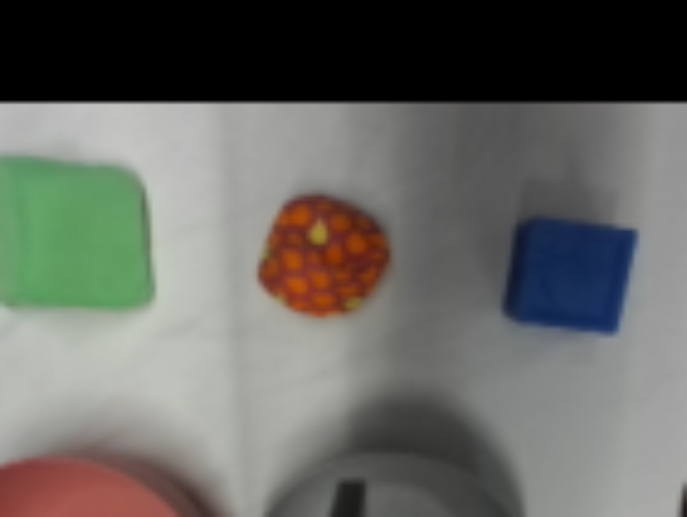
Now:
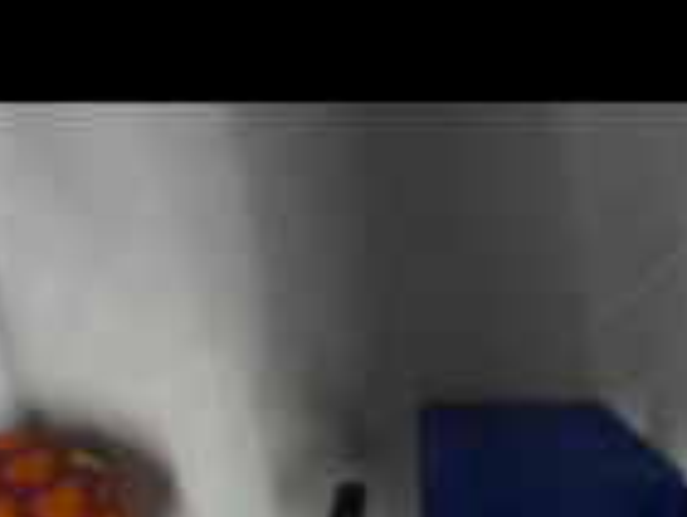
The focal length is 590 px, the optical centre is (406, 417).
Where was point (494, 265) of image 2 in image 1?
[555, 160]
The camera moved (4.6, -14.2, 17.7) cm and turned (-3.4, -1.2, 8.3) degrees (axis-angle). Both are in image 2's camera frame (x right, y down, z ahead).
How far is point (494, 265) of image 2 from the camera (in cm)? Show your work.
In image 1: (555, 160)
Lens distortion: small
With the camera's turn undone = (555, 160) rotated by (3.4, 1.2, -8.3) degrees = (530, 95)
Shift in y = 95 − 265 = -170 px
Pixels from centre = 95 − 417 = -322 px
Depth = (focal length × move down − pixels from centre × move ahead) / shift = (590 × (-14.2) − (-322) × 17.7) / (-170) = (-8378 − (-5699.4)) / (-170) = -2678.6 / (-170) = 15.8 cm
